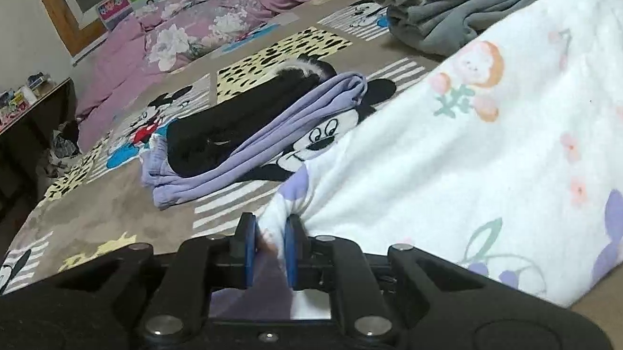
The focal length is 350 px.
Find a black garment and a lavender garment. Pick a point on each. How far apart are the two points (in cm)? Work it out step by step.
Black garment: pixel (200, 139), depth: about 39.4 cm
Lavender garment: pixel (342, 92), depth: about 38.4 cm
Difference in the image plane: about 16.8 cm
Depth difference = 39.4 - 38.4 = 1.0 cm
Straight-line distance = sqrt(difference in the image plane^2 + depth difference^2) = sqrt(16.8^2 + 1.0^2) = 16.8 cm
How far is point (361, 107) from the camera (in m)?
0.36
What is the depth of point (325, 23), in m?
0.78
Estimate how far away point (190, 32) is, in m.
1.21
